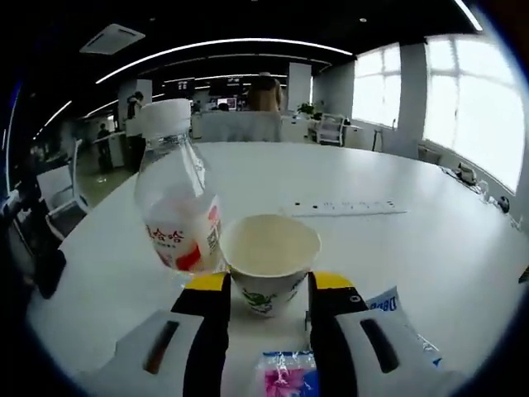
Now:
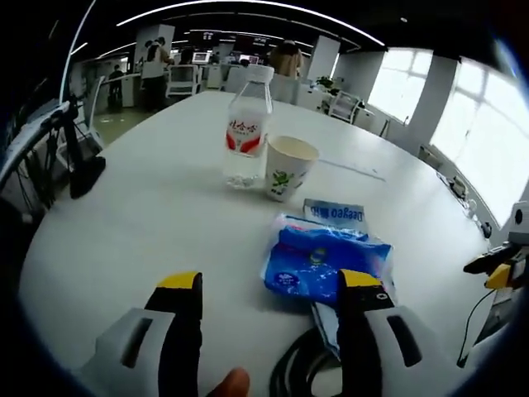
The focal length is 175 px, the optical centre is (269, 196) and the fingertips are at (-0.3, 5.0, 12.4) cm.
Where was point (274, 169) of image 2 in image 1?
[242, 288]
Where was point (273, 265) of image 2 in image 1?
out of view
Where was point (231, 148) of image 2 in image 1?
[166, 264]
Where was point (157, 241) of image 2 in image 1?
out of view
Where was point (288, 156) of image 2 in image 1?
[257, 277]
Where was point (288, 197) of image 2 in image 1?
[279, 310]
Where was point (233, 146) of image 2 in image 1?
[167, 262]
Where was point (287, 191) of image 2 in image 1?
[274, 308]
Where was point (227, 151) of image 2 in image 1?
[166, 267]
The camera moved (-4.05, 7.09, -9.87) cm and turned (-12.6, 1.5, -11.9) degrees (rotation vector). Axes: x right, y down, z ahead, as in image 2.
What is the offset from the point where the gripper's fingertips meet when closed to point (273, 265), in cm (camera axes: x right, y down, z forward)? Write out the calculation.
In image 1: out of view, so can't triangulate
Depth by eye ≈ 14.5 cm
Right of the camera ≈ 0.4 cm
Down from the camera ≈ 6.1 cm
Offset = (right, down, depth) - fingertips = (0.4, 6.1, 14.5) - (-0.3, 5.0, 12.4) = (0.7, 1.1, 2.1) cm
Is that point where the fingertips would close? no
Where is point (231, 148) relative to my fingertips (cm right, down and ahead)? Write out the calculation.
In image 1: (166, 264)
Lens distortion: too large to triangulate
Depth by eye ≈ 21.5 cm
Right of the camera ≈ -5.0 cm
Down from the camera ≈ -6.2 cm
Offset = (right, down, depth) - fingertips = (-5.0, -6.2, 21.5) - (-0.3, 5.0, 12.4) = (-4.7, -11.2, 9.1) cm
Is that point where the fingertips would close? no
